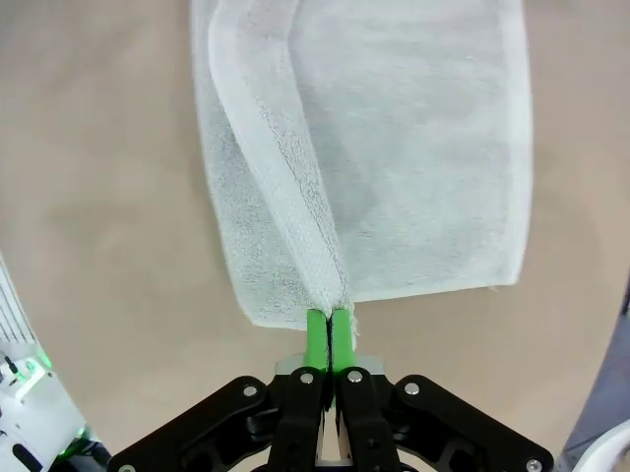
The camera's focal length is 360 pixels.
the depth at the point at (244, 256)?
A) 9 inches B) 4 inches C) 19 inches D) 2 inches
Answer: A) 9 inches
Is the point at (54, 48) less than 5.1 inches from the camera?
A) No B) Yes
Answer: A) No
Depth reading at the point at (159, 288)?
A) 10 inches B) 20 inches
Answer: A) 10 inches
